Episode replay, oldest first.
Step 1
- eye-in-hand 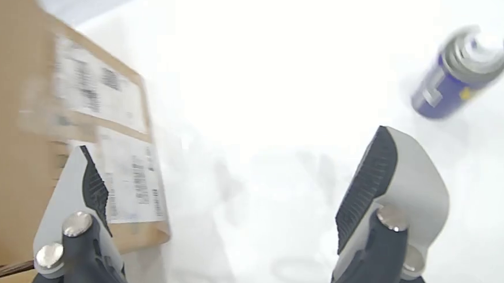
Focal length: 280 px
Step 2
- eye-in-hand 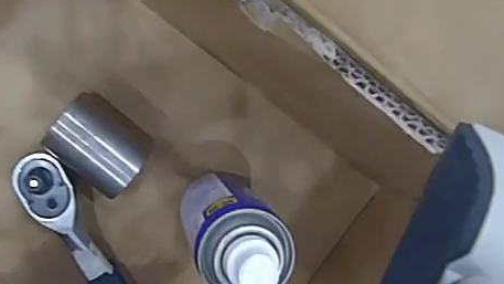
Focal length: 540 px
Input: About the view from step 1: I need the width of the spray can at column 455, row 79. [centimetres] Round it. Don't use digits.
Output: four centimetres
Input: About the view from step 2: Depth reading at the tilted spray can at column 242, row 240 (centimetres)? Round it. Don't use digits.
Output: twenty-two centimetres
